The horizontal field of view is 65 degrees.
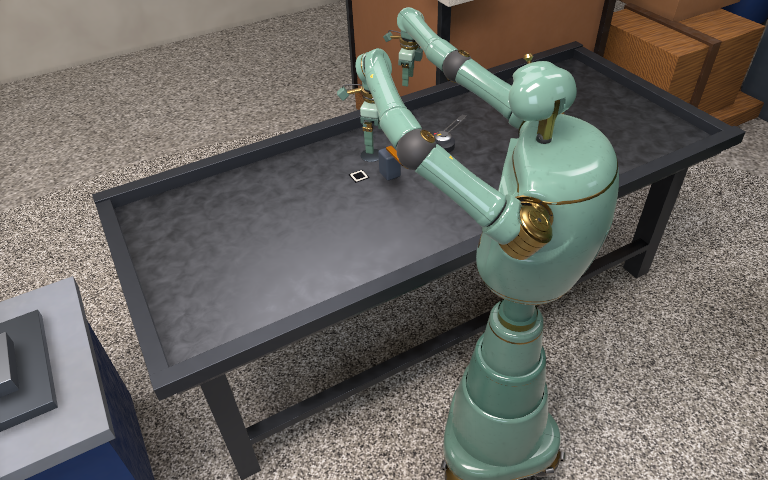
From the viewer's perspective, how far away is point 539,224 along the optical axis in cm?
134.6

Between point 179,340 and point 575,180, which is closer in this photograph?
point 575,180

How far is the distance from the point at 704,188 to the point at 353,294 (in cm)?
285.9

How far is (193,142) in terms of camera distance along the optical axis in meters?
4.424

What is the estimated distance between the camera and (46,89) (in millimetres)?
5094

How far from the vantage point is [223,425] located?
2.240 meters

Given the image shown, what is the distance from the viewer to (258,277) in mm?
2176

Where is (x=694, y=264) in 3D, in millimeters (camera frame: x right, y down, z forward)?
(1734, 137, 3352)

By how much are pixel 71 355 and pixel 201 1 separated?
4.434m

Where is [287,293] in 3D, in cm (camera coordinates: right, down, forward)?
(-34.0, 18.8, 211.4)

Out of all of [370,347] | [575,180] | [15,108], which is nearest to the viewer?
[575,180]

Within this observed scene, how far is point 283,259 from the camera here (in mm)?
2239

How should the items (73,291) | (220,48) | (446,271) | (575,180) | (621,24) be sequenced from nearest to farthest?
(575,180) → (446,271) → (73,291) → (621,24) → (220,48)

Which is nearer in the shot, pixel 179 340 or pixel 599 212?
pixel 599 212

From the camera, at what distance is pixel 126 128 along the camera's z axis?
459.7cm

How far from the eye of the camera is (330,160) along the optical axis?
2.690 metres

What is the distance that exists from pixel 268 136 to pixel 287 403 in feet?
7.504

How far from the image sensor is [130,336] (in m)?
3.117

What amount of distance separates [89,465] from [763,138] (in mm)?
4506

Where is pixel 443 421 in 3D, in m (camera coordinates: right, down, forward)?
(0.268, 0.817, 2.700)

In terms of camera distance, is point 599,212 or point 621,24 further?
point 621,24

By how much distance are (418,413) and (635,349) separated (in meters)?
1.128

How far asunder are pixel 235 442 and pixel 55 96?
12.982 feet
